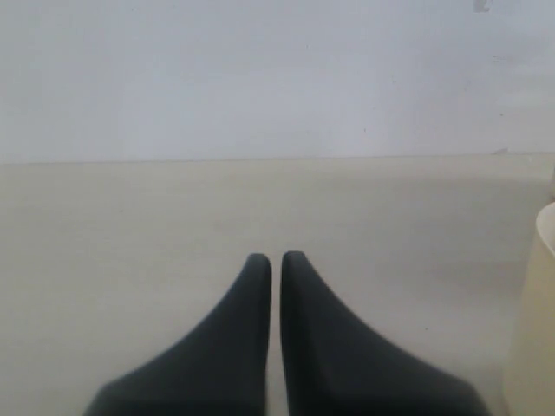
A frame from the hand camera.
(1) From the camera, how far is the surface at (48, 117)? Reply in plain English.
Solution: The surface at (48, 117) lies at roughly 66.6 centimeters from the camera.
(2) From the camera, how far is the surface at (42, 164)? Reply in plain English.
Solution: The surface at (42, 164) lies at roughly 70.5 centimeters from the camera.
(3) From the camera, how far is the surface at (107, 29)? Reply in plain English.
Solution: The surface at (107, 29) lies at roughly 59.1 centimeters from the camera.
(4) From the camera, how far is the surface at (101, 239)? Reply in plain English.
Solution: The surface at (101, 239) lies at roughly 50.2 centimeters from the camera.
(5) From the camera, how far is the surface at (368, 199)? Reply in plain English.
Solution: The surface at (368, 199) lies at roughly 57.6 centimeters from the camera.
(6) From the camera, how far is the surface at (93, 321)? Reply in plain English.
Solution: The surface at (93, 321) lies at roughly 39.0 centimeters from the camera.
